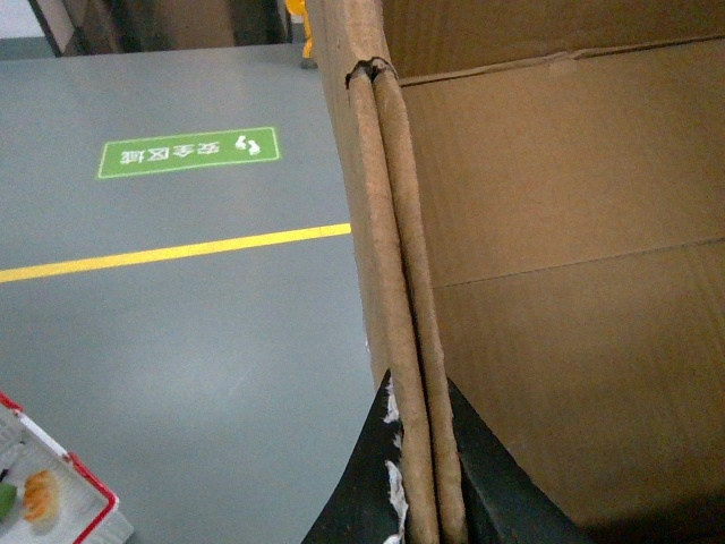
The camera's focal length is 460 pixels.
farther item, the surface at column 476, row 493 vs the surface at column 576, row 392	The surface at column 576, row 392
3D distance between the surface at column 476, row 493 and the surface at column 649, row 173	0.293 metres
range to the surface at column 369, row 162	0.078 metres
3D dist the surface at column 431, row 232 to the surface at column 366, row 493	0.223 metres
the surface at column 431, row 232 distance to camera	0.274 metres
